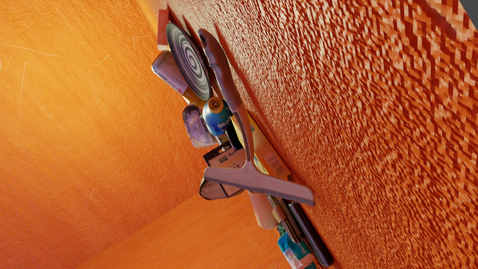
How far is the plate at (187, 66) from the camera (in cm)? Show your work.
Edges: (168, 22), (209, 98)
Actual size across the line of sight: about 18.4 cm
Size in pixels = sqrt((209 - 168)^2 + (98 - 22)^2) = 86 px
Focal length: about 340 px
Depth = focal length * actual size / size in pixels = 340 * 18.4 / 86 = 72.7 cm
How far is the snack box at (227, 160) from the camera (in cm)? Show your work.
Edges: (226, 141), (226, 198)
Actual size across the line of sight: about 14.6 cm
Size in pixels = 198 - 141 = 57 px
Depth = focal length * actual size / size in pixels = 340 * 14.6 / 57 = 87.1 cm
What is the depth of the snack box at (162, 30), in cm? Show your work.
Edges: (163, 9), (162, 50)
Actual size across the line of sight: about 10.7 cm
Size in pixels = sqrt((163 - 162)^2 + (50 - 9)^2) = 41 px
Depth = focal length * actual size / size in pixels = 340 * 10.7 / 41 = 88.7 cm
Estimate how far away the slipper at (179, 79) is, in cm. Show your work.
Edges: (169, 56), (196, 101)
Actual size across the line of sight: about 14.6 cm
Size in pixels = sqrt((196 - 169)^2 + (101 - 56)^2) = 52 px
Depth = focal length * actual size / size in pixels = 340 * 14.6 / 52 = 95.5 cm
